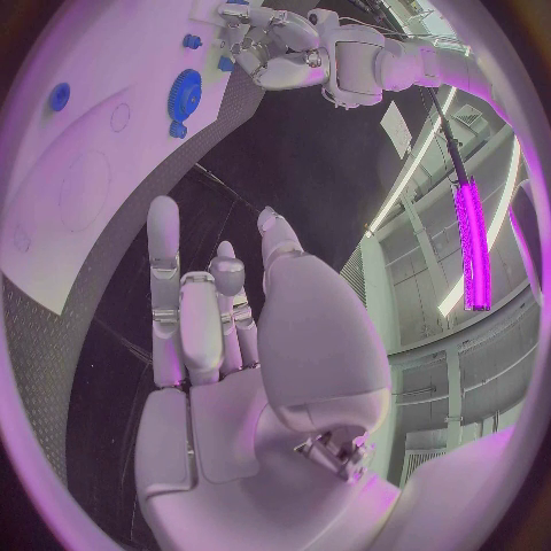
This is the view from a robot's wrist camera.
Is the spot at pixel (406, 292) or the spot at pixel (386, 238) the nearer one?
the spot at pixel (406, 292)
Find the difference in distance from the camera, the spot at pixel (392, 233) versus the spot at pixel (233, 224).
62.1 in
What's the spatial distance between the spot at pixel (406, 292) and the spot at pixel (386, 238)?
38.2 in
